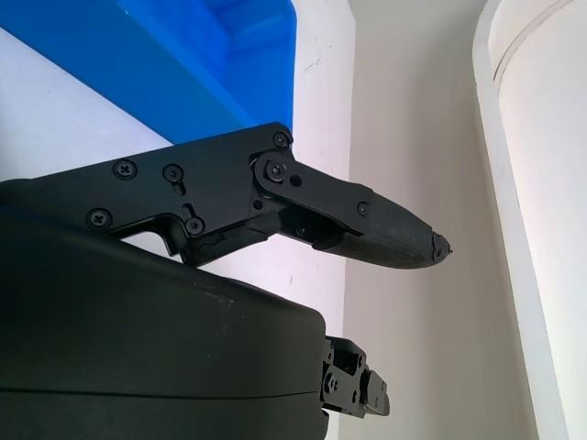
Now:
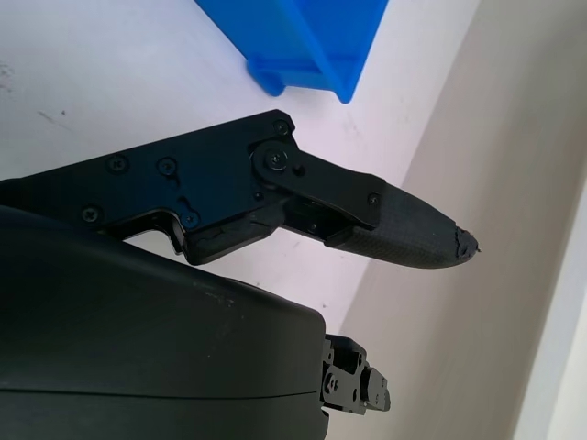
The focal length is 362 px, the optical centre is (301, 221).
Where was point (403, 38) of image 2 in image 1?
[307, 112]
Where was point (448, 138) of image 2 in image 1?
[370, 186]
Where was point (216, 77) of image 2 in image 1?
hidden
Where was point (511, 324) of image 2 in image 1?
[488, 333]
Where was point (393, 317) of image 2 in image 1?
[383, 366]
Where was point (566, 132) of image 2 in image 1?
[461, 155]
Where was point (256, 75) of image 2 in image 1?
hidden
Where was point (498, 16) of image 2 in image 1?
[373, 81]
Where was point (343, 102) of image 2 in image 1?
hidden
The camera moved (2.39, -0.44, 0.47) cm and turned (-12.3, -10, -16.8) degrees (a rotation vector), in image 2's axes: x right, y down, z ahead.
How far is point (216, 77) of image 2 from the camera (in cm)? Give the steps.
In image 1: hidden, so can't triangulate
Estimated depth ≈ 24.8 cm
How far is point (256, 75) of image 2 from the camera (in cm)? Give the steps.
In image 1: hidden, so can't triangulate
Estimated depth ≈ 27.0 cm
